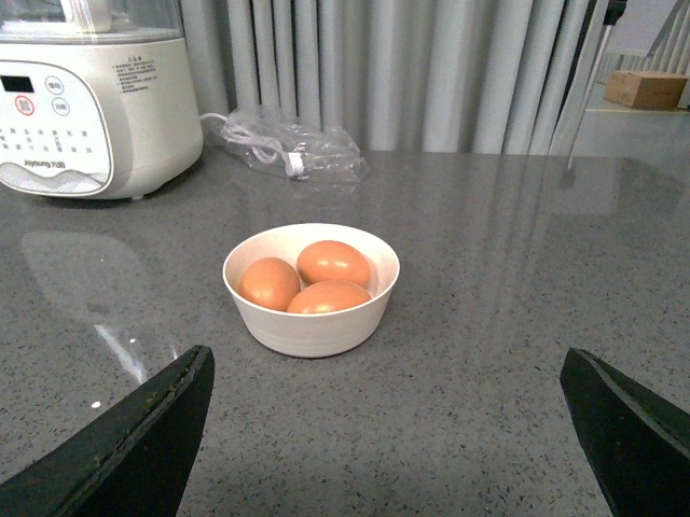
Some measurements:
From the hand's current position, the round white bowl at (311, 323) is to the left.
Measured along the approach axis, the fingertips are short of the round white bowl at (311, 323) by 123 millimeters.
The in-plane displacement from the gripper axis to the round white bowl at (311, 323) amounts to 29 millimeters to the left and 85 millimeters down.
